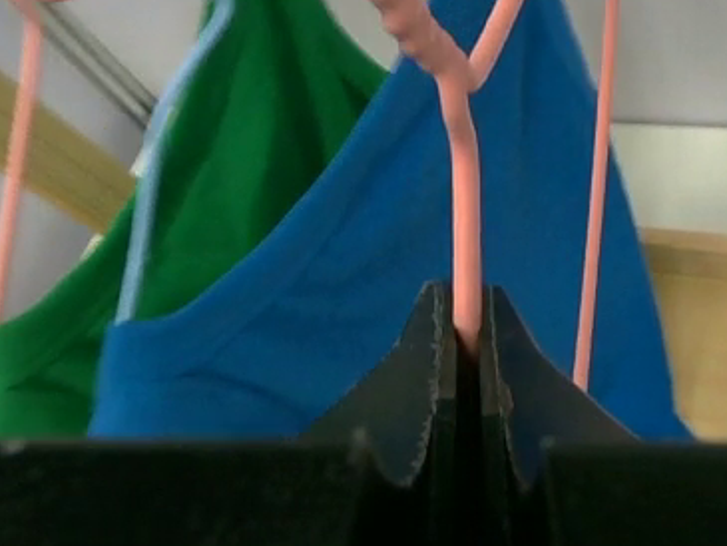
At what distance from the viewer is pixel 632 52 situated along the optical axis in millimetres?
642

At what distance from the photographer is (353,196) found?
1.030 ft

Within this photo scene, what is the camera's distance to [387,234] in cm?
33.4

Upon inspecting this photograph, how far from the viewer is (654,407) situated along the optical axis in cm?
55.8

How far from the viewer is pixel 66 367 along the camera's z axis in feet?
1.054

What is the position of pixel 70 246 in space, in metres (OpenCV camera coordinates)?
(-0.341, -0.034, 0.976)

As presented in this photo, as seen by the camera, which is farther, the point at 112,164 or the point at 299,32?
the point at 112,164

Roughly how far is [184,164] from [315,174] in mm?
78

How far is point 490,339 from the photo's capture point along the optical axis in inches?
4.35

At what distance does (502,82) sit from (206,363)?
0.185 meters

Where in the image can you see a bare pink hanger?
(431, 56)

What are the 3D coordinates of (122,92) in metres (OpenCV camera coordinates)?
(-0.291, -0.221, 0.984)

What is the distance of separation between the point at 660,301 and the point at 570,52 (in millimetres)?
313

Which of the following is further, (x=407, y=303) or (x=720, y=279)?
(x=720, y=279)

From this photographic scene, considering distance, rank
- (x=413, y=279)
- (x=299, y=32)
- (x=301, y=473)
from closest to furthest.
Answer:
(x=301, y=473) → (x=413, y=279) → (x=299, y=32)

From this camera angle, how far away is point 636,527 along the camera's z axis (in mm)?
31

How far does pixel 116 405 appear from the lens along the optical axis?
270 mm

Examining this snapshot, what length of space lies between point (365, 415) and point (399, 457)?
0.014 meters
